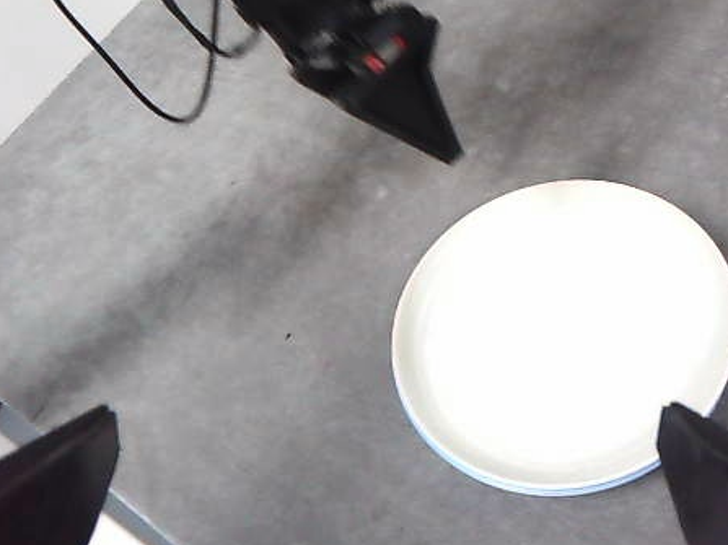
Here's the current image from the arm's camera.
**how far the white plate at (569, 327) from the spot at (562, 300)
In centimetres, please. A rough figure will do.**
2 cm.

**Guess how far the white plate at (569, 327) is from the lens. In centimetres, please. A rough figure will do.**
45 cm.

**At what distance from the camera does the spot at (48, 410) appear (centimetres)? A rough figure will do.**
58 cm.

